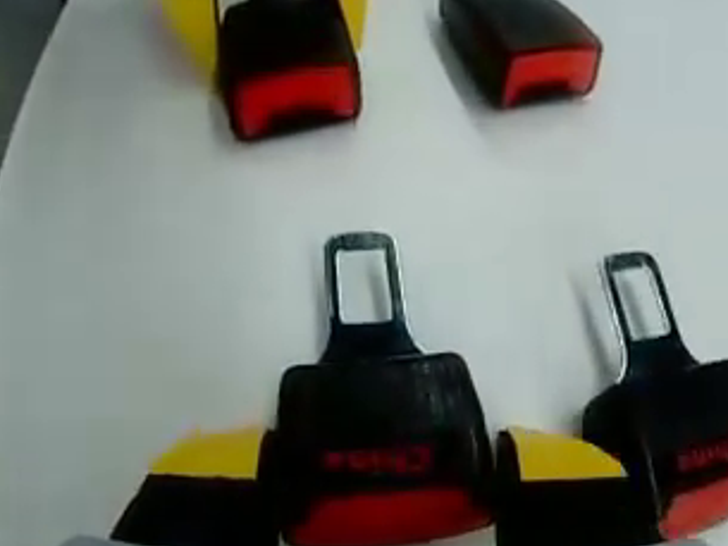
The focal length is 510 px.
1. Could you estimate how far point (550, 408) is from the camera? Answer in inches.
5.5 in, roughly.
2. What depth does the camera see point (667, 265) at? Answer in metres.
Estimated at 0.166 m.
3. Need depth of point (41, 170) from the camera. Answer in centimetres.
It's roughly 18.4 cm from the lens.
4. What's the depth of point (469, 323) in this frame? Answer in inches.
The depth is 6.1 in.
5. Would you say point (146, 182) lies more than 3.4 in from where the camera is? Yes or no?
Yes
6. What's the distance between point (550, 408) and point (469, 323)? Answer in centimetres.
Straight line: 3.7 cm.
